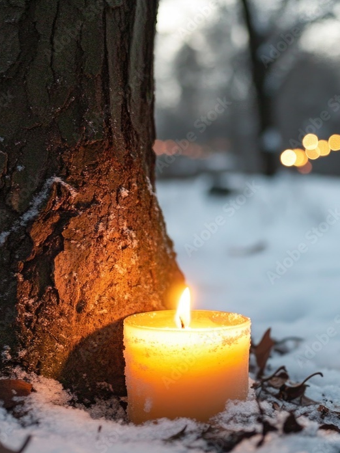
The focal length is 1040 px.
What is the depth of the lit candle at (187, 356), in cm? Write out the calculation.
Opposite edges: (187, 287), (187, 418)
Real span ≈ 7.5 cm
Span in the image = 418 − 287 = 131 px
Depth = focal length × real span / span in the image = 1040 × 7.5 / 131 = 59.5 cm
